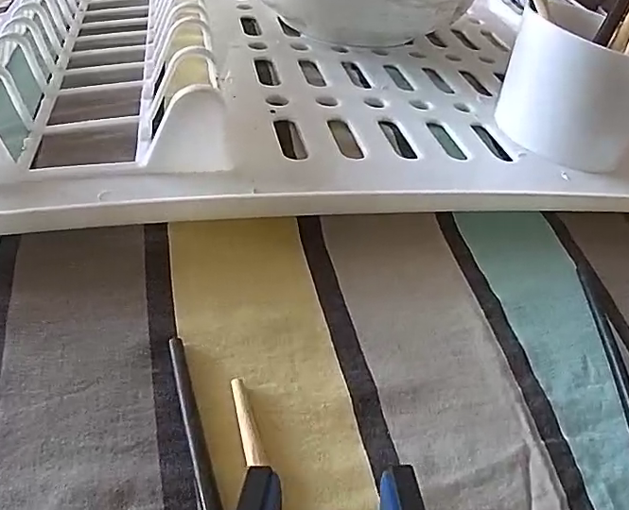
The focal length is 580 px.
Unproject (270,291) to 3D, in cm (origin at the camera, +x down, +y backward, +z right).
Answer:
(1.1, -17.8, -1.4)

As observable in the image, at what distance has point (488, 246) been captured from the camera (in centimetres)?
20.9

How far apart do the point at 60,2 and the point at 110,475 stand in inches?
10.95

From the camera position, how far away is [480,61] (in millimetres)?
328

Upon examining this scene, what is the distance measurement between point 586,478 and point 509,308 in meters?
0.06

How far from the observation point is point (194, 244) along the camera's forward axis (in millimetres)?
188

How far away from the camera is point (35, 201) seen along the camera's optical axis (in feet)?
0.58

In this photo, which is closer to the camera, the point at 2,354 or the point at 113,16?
the point at 2,354

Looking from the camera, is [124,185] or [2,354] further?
[124,185]

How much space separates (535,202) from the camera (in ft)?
0.69

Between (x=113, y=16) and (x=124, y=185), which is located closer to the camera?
(x=124, y=185)

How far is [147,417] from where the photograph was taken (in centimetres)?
14.0

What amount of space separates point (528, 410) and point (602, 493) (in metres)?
0.03

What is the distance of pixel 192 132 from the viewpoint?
7.57 inches

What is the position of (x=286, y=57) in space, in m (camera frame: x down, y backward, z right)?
(-0.104, -0.291, -0.015)

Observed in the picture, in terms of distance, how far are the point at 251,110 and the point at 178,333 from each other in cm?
11.7

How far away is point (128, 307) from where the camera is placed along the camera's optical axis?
16.5cm

